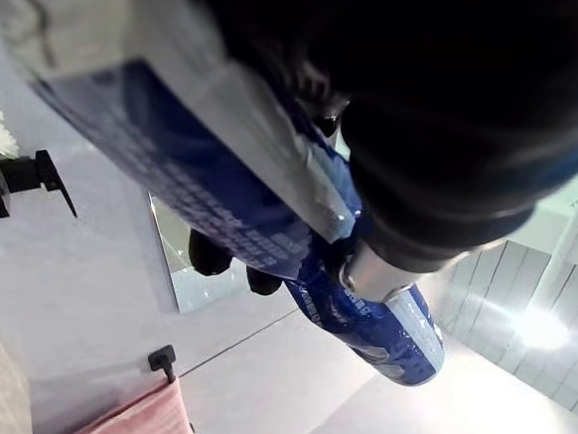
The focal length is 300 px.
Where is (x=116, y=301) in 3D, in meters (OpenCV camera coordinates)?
(-0.358, 0.177, 0.631)

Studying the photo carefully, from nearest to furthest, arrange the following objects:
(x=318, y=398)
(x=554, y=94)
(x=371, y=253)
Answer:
(x=554, y=94) < (x=371, y=253) < (x=318, y=398)

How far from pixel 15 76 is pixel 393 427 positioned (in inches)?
63.43

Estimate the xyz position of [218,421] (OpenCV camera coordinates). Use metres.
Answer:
(-0.237, 0.696, 0.994)

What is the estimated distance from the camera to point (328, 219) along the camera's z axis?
3.65 inches

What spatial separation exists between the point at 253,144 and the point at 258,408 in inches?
50.18

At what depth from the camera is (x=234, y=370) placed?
948 millimetres

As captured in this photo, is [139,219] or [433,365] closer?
[433,365]

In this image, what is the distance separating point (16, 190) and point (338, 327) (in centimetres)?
50.8

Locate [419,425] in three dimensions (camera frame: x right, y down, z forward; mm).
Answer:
(583, 930, 1262)

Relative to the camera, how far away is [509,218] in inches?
2.52

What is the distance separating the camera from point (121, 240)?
0.592 m

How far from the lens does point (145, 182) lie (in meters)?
0.078

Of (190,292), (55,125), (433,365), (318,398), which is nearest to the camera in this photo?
(433,365)

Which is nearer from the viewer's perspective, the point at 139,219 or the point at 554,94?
the point at 554,94

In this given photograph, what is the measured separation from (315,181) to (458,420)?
1.728 meters

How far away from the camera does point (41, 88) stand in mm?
60

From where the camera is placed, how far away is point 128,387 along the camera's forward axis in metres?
0.727

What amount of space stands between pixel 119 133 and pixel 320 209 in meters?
0.053

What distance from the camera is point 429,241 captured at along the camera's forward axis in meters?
0.070

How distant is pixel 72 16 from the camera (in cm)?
5.0

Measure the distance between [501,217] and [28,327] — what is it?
28.53 inches

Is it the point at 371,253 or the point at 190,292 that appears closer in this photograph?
the point at 371,253
